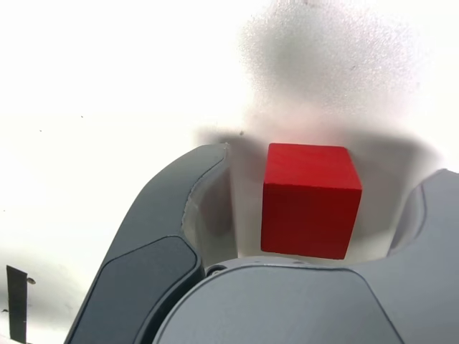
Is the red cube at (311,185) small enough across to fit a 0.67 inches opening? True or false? False
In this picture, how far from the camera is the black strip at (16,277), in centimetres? Looks like 26.3 centimetres.
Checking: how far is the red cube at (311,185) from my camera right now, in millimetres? It's about 112 millimetres away.
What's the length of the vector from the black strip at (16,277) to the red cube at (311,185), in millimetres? Roughly 293 millimetres in a straight line.
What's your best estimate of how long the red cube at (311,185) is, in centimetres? 5.4 centimetres or so.
